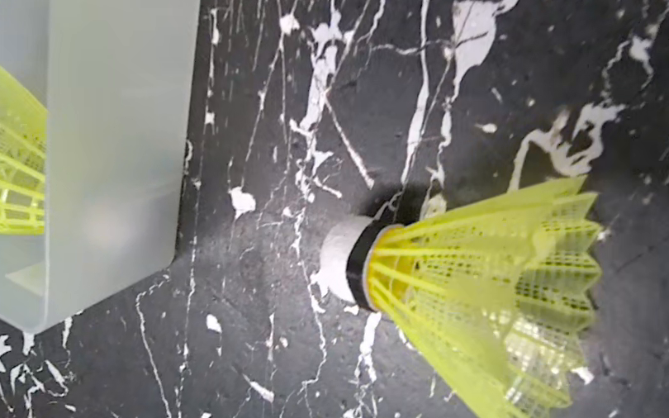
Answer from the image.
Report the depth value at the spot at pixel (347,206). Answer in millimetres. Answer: That's 190mm.
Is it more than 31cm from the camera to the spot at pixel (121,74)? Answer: No
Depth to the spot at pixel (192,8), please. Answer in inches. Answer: I'd estimate 7.7in.
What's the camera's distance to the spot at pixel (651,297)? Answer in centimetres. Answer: The depth is 15.3cm.
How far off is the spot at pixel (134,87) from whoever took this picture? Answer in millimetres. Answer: The spot at pixel (134,87) sits about 189mm away.
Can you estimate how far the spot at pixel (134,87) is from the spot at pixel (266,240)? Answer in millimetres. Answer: approx 65mm
